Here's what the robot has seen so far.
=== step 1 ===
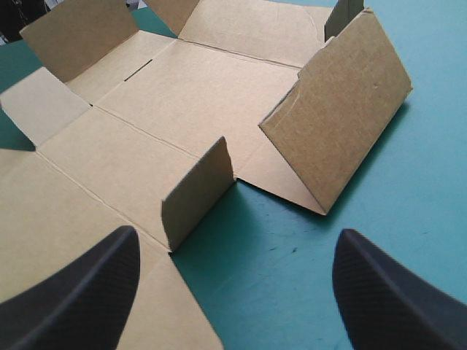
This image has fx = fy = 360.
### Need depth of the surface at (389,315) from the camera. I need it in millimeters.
That's 84 mm.

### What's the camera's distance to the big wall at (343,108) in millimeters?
It's about 311 mm away.

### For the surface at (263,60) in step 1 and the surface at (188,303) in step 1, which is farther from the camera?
The surface at (263,60) in step 1 is further.

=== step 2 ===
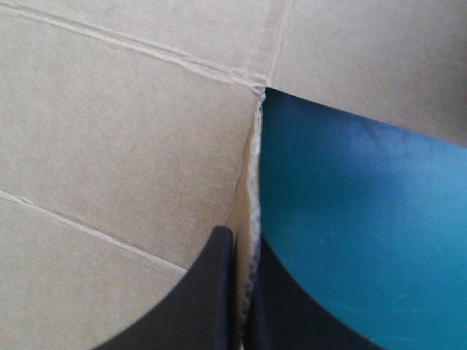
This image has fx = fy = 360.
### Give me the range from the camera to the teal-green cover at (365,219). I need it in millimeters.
171 mm, roughly.

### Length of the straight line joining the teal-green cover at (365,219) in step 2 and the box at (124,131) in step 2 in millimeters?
It comes to 126 mm.

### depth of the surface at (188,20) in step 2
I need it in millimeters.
Roughly 169 mm.

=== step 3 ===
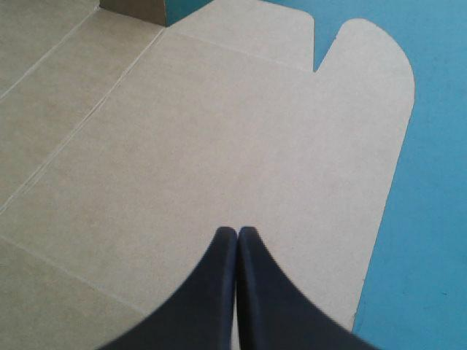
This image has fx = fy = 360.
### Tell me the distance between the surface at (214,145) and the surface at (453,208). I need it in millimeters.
Approximately 206 mm.

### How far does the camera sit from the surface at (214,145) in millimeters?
331 mm.

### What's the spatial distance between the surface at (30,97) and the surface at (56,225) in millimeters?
Straight line: 148 mm.

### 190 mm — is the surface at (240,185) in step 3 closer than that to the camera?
No

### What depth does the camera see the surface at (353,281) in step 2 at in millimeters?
The surface at (353,281) in step 2 sits about 177 mm away.

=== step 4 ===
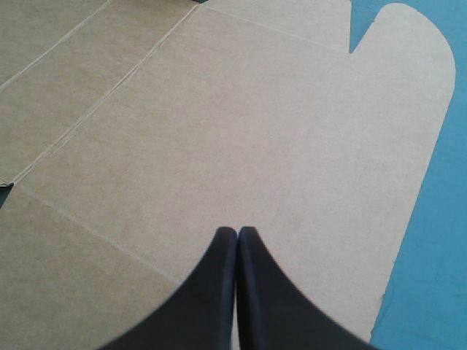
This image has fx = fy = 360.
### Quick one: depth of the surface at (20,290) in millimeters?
The camera is 245 mm from the surface at (20,290).

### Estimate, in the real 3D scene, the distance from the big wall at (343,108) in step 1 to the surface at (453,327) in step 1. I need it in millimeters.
Best guess: 261 mm.

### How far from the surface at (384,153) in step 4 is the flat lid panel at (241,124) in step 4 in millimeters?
My estimate is 124 mm.

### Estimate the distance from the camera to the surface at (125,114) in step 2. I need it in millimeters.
184 mm.

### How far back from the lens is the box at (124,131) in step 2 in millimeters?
It's about 186 mm away.

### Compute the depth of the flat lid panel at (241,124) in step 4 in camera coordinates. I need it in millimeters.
The depth is 322 mm.

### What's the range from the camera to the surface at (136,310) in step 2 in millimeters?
Roughly 205 mm.

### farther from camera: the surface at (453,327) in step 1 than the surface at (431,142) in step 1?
No

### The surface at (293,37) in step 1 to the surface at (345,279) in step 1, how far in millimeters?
Best guess: 441 mm.

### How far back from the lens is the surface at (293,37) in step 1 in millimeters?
The surface at (293,37) in step 1 sits about 499 mm away.

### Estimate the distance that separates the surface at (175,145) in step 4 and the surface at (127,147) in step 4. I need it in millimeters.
About 40 mm apart.

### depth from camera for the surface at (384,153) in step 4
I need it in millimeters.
304 mm.

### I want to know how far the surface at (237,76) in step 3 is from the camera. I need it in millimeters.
The surface at (237,76) in step 3 sits about 379 mm away.

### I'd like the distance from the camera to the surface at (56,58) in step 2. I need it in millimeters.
186 mm, roughly.

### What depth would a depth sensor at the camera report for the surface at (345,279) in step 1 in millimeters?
Maybe 110 mm.

